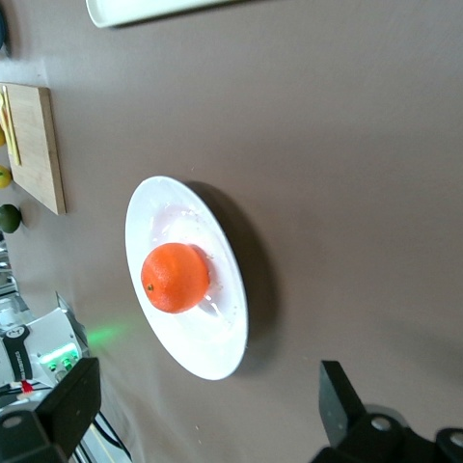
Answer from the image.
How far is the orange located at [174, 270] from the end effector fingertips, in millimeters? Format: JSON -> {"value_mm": 216}
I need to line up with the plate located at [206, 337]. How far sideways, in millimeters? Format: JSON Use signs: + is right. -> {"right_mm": -22}
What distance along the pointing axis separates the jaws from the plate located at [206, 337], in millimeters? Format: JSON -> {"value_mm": 247}
